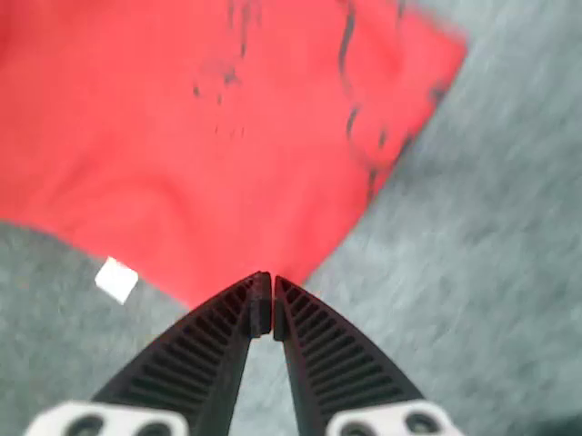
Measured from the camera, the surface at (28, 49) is 0.162 m away.
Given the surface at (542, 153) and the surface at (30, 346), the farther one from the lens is the surface at (30, 346).
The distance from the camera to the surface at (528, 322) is 0.205 m.
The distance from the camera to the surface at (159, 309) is 0.202 m.
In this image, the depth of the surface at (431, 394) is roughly 0.220 m.
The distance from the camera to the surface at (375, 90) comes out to 0.164 m.
